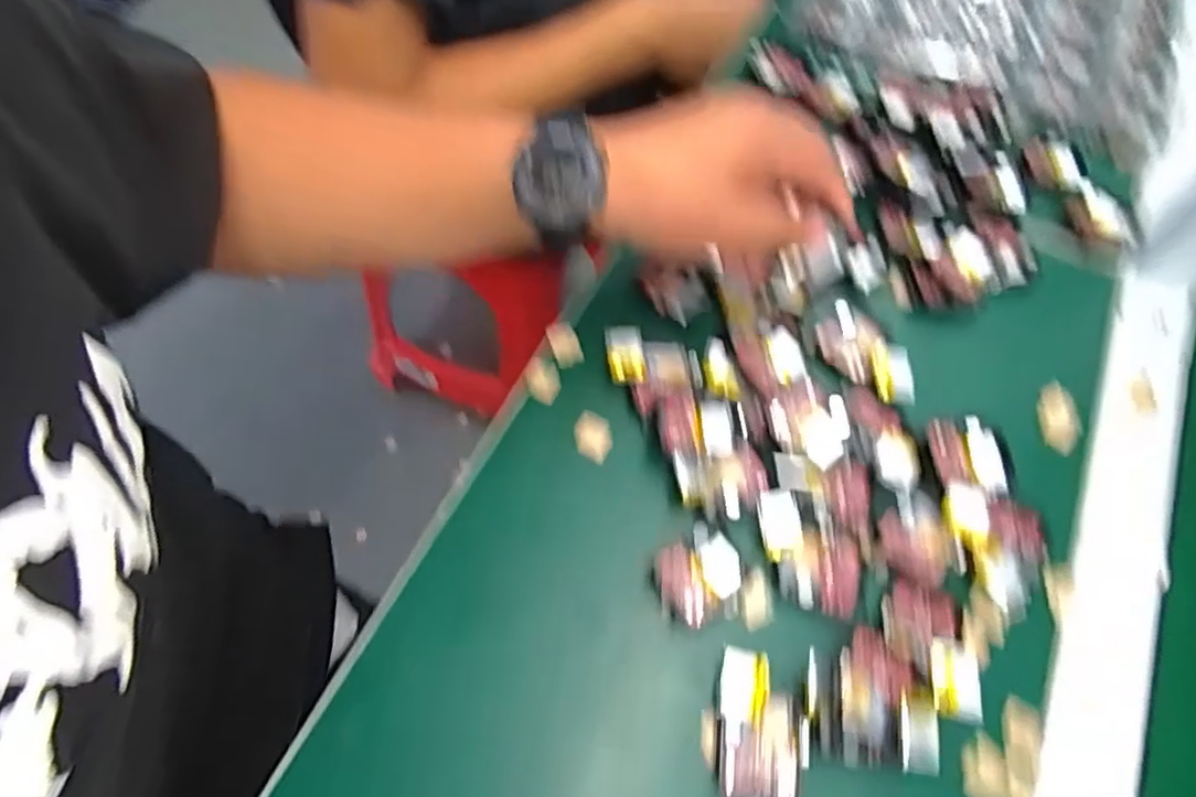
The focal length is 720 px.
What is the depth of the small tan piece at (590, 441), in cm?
38.9
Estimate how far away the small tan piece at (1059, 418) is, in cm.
40.8
